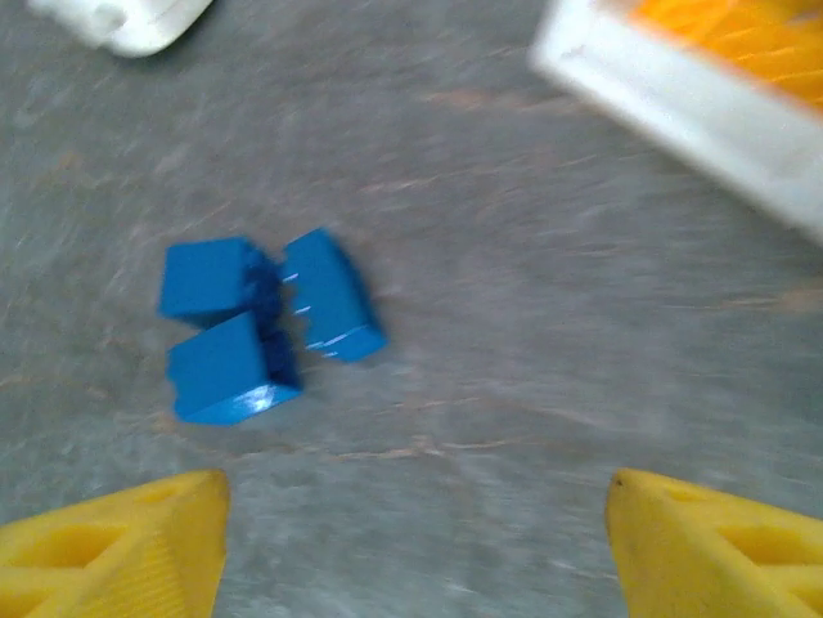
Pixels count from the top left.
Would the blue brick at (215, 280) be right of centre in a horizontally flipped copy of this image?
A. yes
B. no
A
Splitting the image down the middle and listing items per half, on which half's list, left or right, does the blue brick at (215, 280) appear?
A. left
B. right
A
